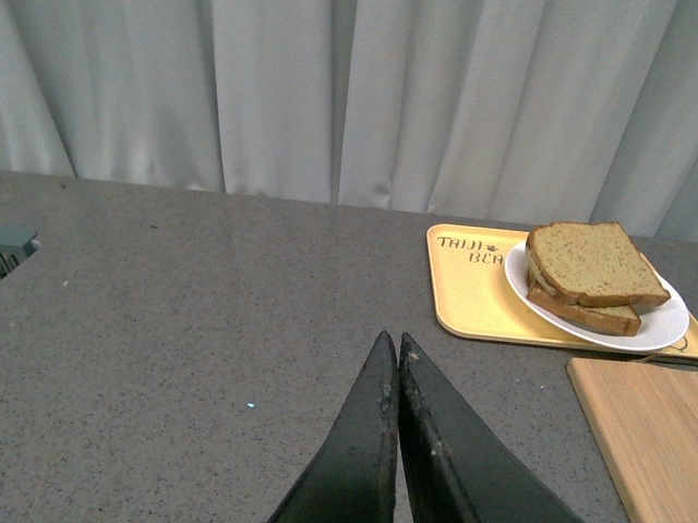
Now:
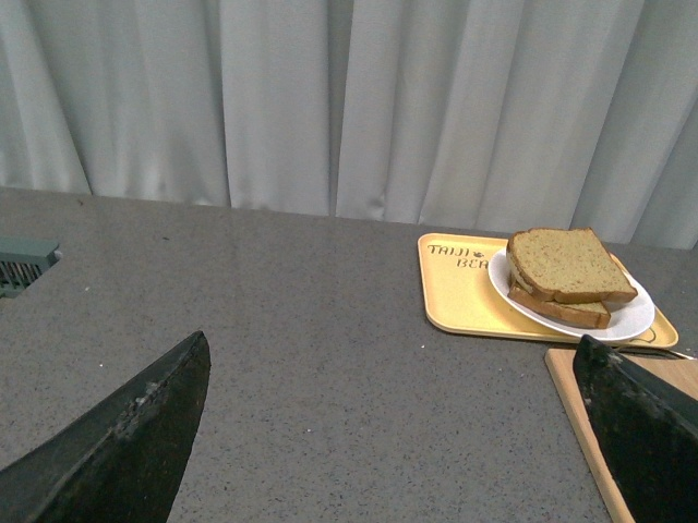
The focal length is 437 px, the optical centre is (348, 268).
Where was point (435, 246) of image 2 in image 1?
[446, 239]
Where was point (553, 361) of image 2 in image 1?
[577, 372]
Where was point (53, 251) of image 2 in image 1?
[31, 240]
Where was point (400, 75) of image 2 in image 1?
[411, 50]
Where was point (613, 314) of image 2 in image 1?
[643, 319]
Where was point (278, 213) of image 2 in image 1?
[276, 199]
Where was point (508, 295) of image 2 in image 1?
[527, 297]
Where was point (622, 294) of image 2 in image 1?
[653, 297]
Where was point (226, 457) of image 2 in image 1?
[212, 483]
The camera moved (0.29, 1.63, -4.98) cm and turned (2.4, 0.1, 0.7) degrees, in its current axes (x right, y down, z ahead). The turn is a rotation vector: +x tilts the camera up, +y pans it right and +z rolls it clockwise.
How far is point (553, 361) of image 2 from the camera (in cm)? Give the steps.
Match in image 1: (577, 372)
Lens distortion: small
With the camera's turn undone = (577, 372) rotated by (-2.4, -0.1, -0.7) degrees = (580, 389)
Parallax in y = 389 - 361 = 28 px
Pixels from centre = 389 - 268 = 121 px
Depth = (focal length * move down - pixels from centre * move ahead) / parallax = (437 * 1.63 - 121 * (-4.98)) / 28 = (712.31 - (-602.58)) / 28 = 1314.89 / 28 = 47.0 cm
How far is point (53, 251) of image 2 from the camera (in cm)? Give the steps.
Match in image 1: (31, 240)
Lens distortion: small
With the camera's turn undone = (31, 240) rotated by (-2.4, -0.1, -0.7) degrees = (30, 262)
Parallax in x = 30 - 53 = -23 px
Pixels from centre = 30 - 348 = -318 px
Depth = (focal length * move right - pixels from centre * move ahead) / parallax = (437 * 0.29 - (-318) * (-4.98)) / (-23) = (126.73 - 1583.64) / (-23) = -1456.91 / (-23) = 63.3 cm
